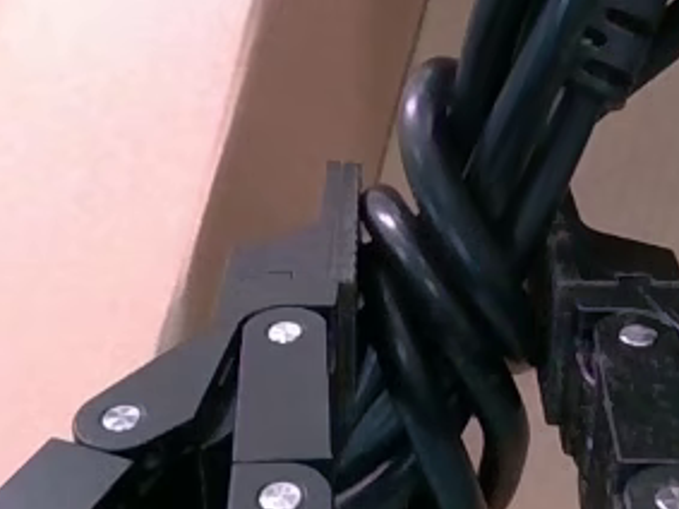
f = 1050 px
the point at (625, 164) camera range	233 mm
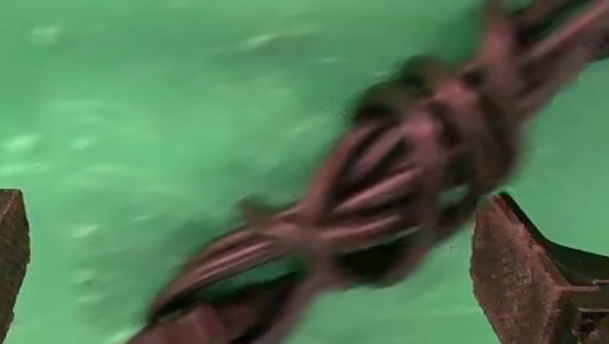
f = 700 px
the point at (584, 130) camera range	183 mm
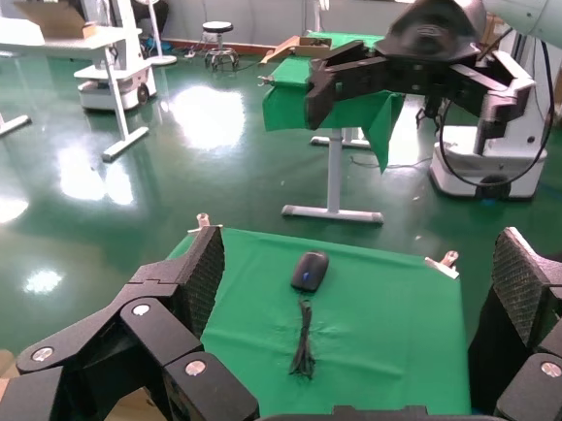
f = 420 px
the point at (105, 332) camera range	106 mm
